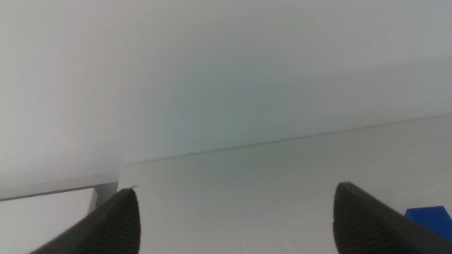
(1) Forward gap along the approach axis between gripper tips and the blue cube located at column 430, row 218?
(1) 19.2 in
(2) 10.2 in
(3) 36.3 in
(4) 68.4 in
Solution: (2) 10.2 in
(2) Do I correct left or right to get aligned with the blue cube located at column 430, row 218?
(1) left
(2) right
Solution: (2) right
